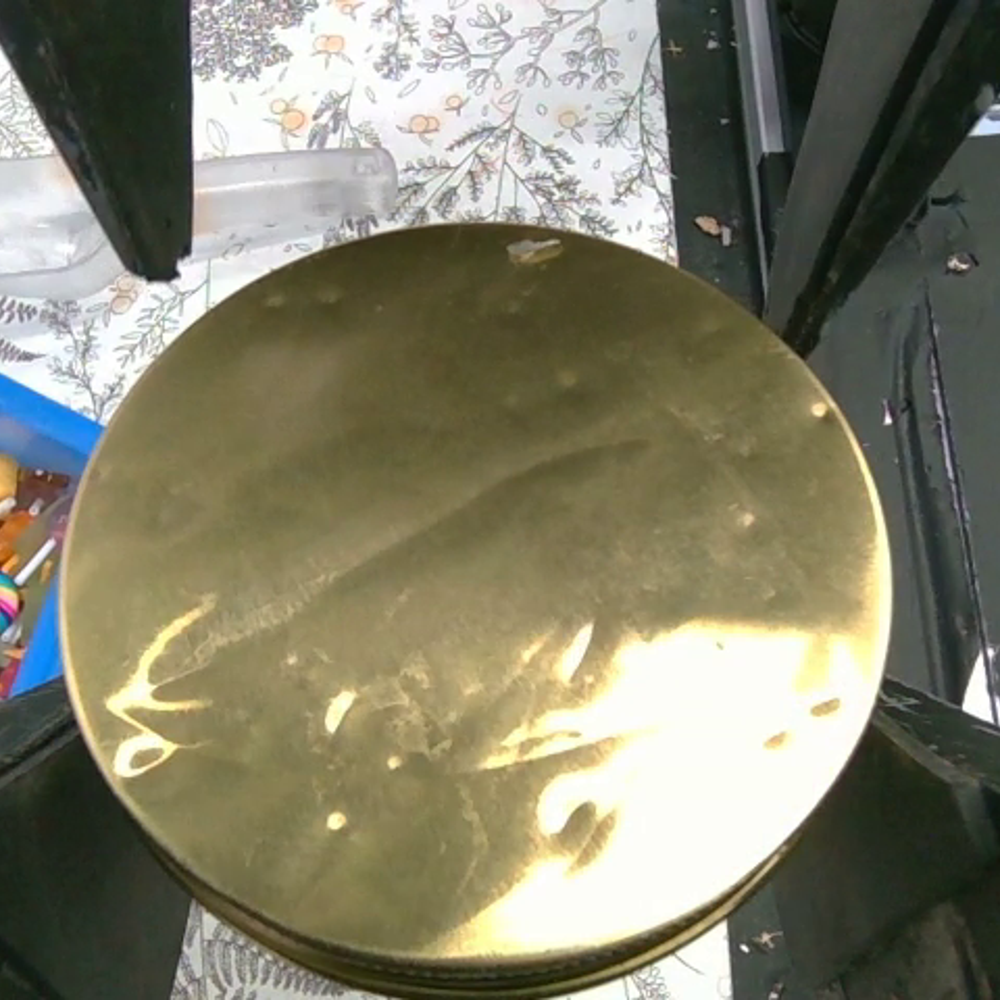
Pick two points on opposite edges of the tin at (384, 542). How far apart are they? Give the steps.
Physical size ~ 8.0 cm
Opposite edges: (146, 371), (793, 838)
Apparent size = sqrt((793 - 146)**2 + (838 - 371)**2) = 798 px
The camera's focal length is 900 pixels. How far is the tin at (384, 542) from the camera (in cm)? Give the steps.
Distance from the camera = focal length * physical size / apparent size = 900 * 8.0 / 798 = 9.0 cm
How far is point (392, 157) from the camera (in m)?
0.413
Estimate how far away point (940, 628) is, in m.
0.335
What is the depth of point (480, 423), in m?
0.094
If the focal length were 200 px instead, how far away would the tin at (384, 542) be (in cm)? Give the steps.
Distance from the camera = focal length * physical size / apparent size = 200 * 8.0 / 798 = 2.0 cm
